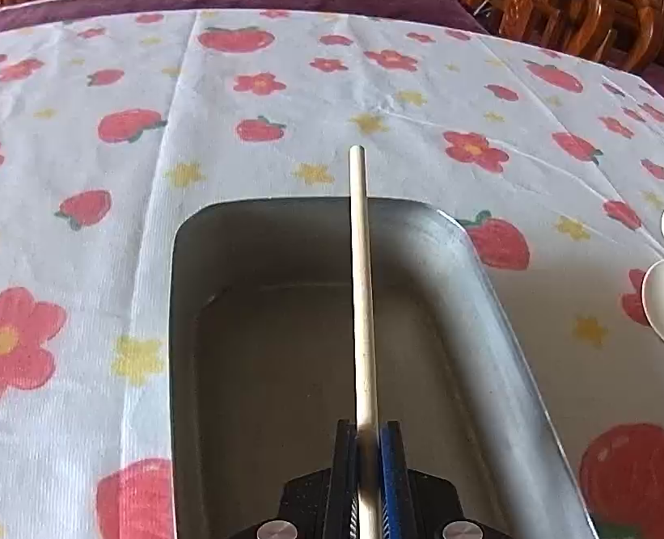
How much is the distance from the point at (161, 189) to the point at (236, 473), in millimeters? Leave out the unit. 183
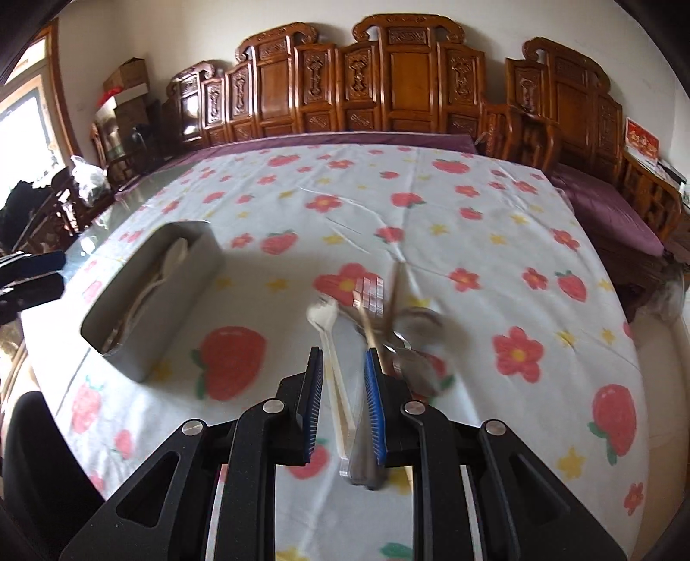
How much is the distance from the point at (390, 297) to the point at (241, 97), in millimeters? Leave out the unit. 1579
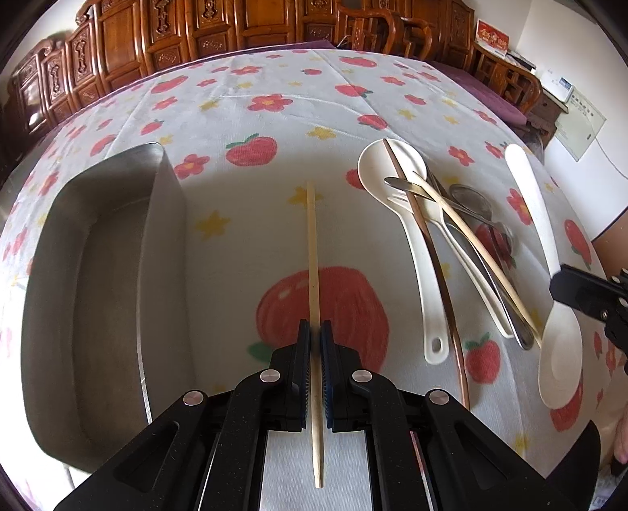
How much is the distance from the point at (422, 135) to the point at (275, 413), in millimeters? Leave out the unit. 300
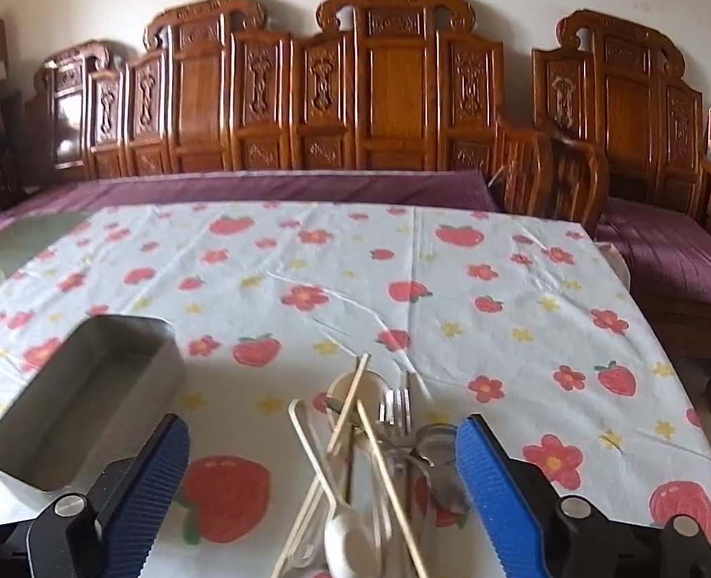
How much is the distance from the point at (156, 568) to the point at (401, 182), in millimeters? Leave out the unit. 1148
